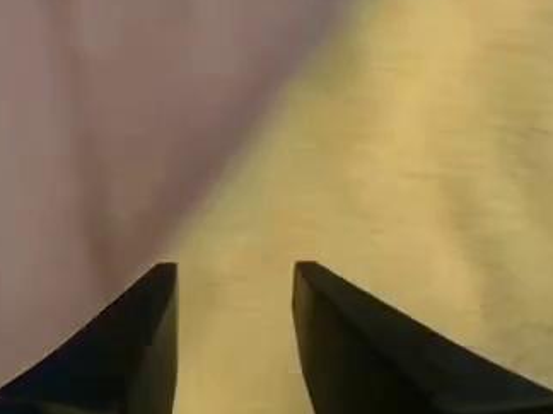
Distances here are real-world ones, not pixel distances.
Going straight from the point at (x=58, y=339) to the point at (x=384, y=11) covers 13.2 centimeters.
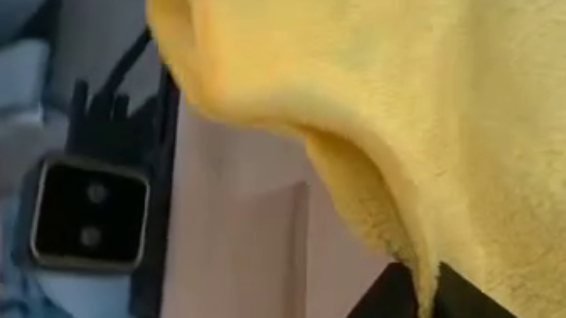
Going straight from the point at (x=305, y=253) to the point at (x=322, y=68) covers 6.4 centimeters.
